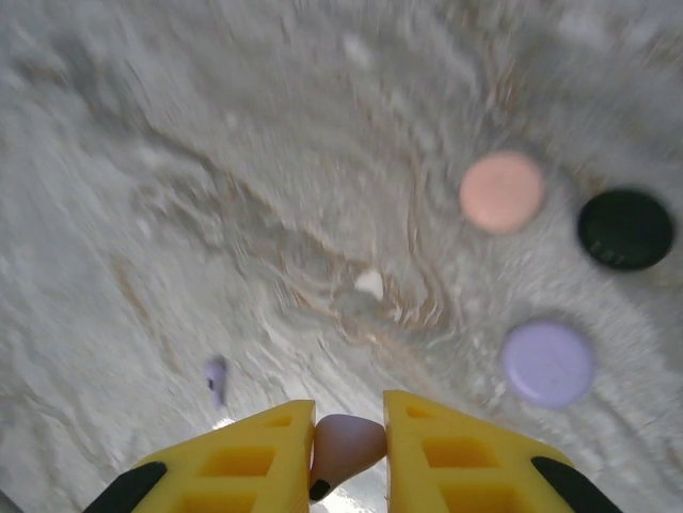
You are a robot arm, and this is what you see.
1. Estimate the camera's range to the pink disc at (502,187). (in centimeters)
about 25.4 centimeters
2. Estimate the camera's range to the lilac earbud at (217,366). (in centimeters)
about 30.3 centimeters
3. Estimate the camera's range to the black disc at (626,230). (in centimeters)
about 23.2 centimeters
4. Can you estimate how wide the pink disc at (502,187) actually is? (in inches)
about 1.9 inches
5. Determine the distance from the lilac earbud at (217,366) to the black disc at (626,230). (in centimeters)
about 27.8 centimeters
